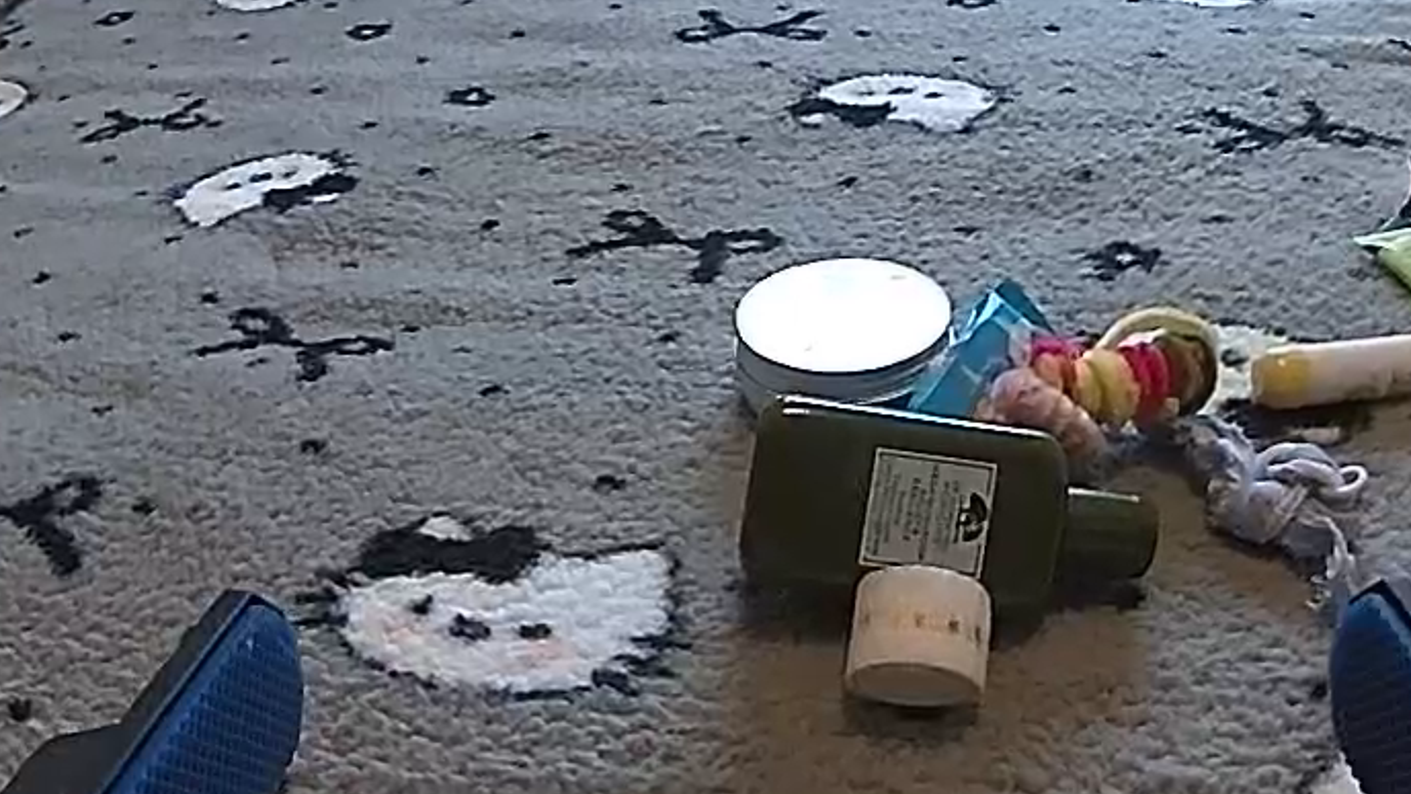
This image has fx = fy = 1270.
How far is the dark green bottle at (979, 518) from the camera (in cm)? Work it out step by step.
Real size ≈ 10.7 cm
Edge pixels: (749, 484), (1154, 545)
Apparent size = √((1154 − 749)² + (545 − 484)²) = 410 px
Depth = focal length × real size ÷ apparent size = 1270 × 10.7 ÷ 410 = 33.1 cm
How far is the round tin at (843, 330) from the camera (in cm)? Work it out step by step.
Real size ≈ 6.8 cm
Edge pixels: (734, 342), (952, 320)
Apparent size = √((952 − 734)² + (342 − 320)²) = 219 px
Depth = focal length × real size ÷ apparent size = 1270 × 6.8 ÷ 219 = 39.4 cm
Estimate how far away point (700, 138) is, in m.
0.58
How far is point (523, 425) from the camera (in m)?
0.40
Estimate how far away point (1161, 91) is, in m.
0.60
